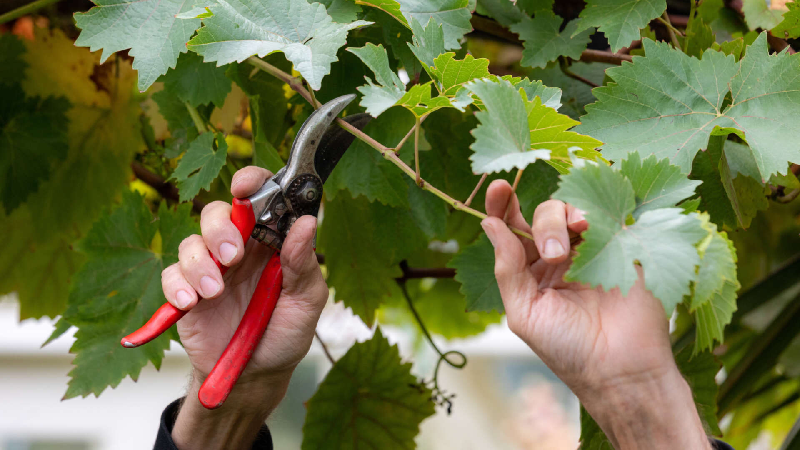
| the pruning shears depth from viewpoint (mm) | 476 |
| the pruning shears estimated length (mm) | 200 |
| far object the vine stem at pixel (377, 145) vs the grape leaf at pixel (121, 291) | grape leaf |
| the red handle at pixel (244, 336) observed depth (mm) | 482 |
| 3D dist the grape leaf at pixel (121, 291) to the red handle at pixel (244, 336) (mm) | 161 |
